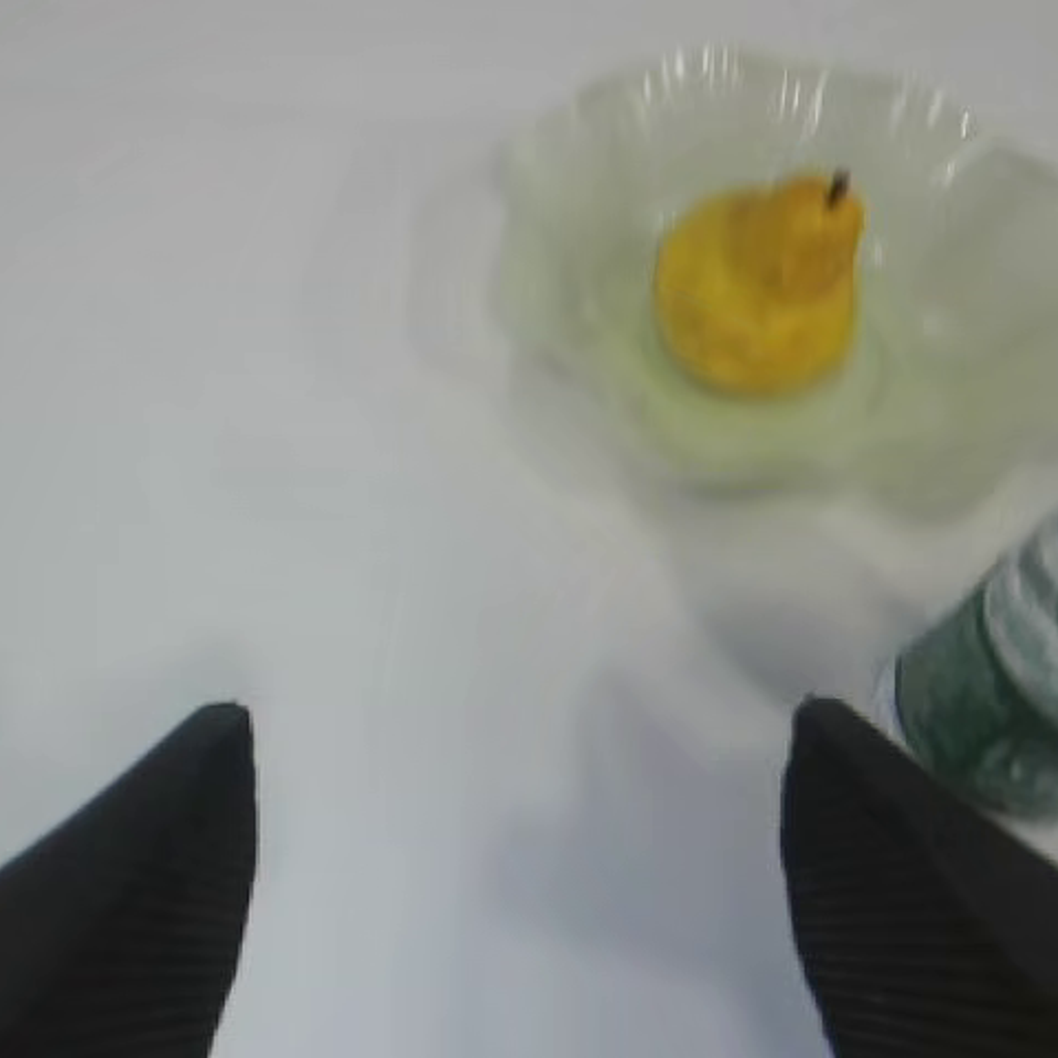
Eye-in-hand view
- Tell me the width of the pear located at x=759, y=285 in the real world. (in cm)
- 6.5cm
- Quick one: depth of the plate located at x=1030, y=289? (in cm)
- 38.7cm
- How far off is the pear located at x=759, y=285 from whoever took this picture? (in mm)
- 344mm
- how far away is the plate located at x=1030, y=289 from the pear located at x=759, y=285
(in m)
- 0.114m
